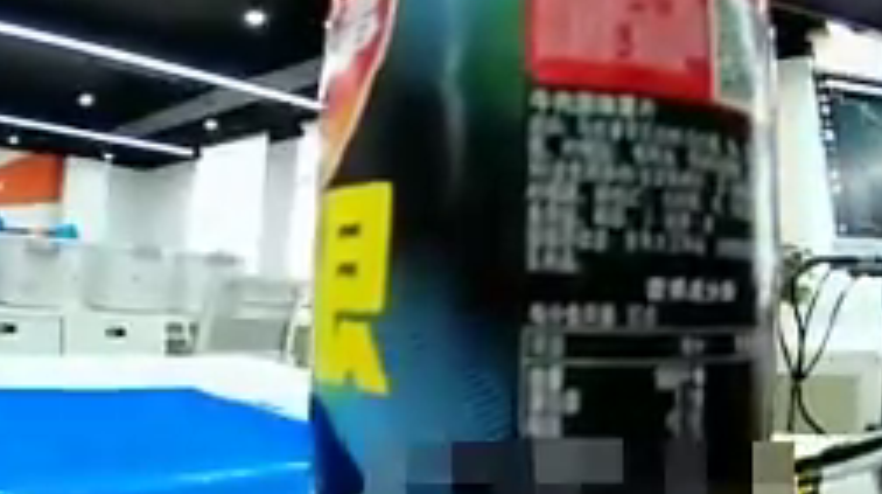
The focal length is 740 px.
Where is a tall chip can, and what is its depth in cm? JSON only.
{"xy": [547, 131], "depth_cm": 7.4}
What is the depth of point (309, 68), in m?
5.541
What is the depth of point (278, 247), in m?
5.749
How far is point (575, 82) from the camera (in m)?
0.075
